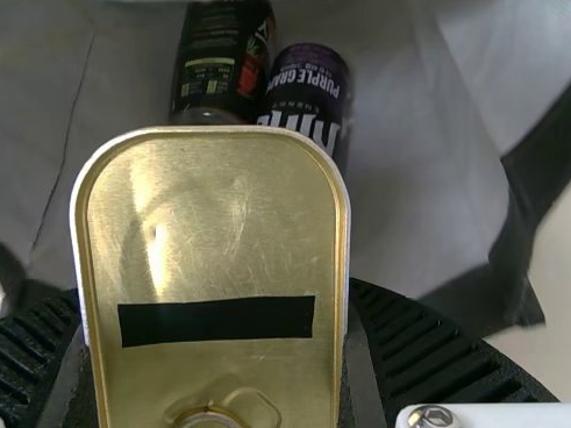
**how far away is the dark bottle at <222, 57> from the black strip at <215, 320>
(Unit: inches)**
9.9 in.

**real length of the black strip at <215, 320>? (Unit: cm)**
4.0 cm.

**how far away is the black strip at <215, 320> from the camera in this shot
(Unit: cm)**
9.5 cm.

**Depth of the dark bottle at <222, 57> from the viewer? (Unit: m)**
0.300 m.

